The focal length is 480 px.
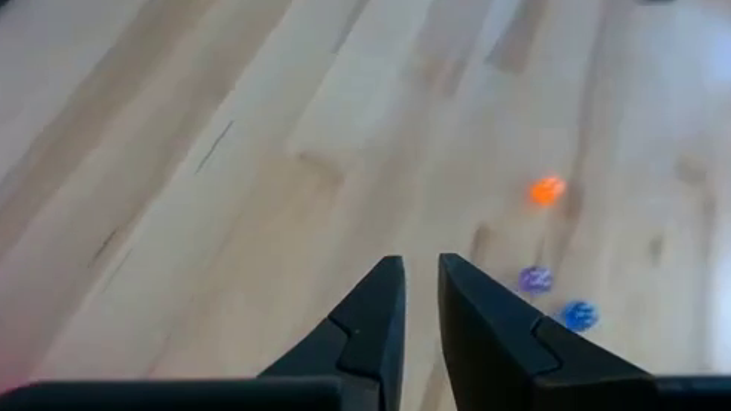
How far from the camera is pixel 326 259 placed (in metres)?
0.277

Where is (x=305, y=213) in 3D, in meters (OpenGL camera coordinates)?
(-0.034, -0.005, -0.285)

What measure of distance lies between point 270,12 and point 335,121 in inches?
3.76

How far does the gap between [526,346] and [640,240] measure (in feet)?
1.030

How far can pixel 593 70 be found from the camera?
38.5 cm

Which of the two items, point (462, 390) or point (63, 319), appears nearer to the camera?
point (462, 390)

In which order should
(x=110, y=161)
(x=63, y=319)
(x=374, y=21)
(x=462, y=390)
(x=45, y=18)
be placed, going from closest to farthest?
(x=462, y=390) < (x=63, y=319) < (x=110, y=161) < (x=45, y=18) < (x=374, y=21)

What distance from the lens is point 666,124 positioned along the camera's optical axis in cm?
38.0

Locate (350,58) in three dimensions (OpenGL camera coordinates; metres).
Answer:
(-0.010, 0.102, -0.337)

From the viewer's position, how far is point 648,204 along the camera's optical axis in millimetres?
343

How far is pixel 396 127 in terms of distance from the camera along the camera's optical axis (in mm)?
322

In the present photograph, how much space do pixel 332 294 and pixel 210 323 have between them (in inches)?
2.56

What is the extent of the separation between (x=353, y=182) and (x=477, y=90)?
0.407 ft

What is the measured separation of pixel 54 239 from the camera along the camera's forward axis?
9.91 inches

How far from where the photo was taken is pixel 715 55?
428 mm

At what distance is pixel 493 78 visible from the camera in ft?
1.177

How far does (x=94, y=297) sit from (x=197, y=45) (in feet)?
0.544

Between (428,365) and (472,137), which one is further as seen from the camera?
(472,137)

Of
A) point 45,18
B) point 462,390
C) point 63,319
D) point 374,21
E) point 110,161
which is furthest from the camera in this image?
point 374,21

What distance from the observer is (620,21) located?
417 mm

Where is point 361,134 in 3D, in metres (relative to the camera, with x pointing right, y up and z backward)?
(-0.002, 0.046, -0.314)

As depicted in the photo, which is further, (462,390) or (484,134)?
(484,134)
